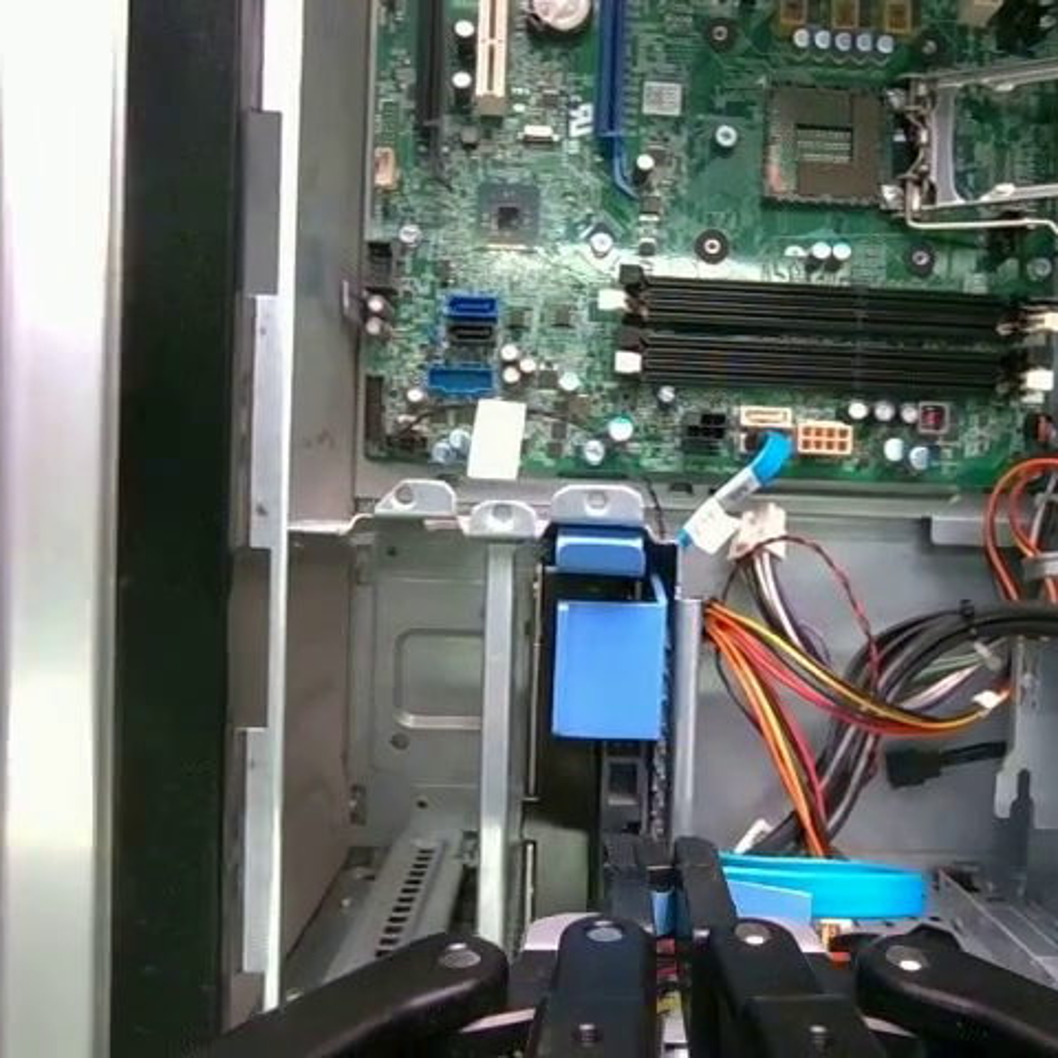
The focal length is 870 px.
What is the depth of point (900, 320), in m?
0.304
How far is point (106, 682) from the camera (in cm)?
14.6
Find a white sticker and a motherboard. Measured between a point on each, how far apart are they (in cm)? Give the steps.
White sticker: at (499, 430), depth ~ 24.6 cm
Motherboard: at (644, 232), depth ~ 30.4 cm
Offset across the image ~ 8.8 cm
Depth offset = 30.4 - 24.6 = 5.8 cm
Straight-line distance = sqrt(offset across the image**2 + depth offset**2) = sqrt(8.8**2 + 5.8**2) = 10.5 cm
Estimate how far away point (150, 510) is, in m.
0.146
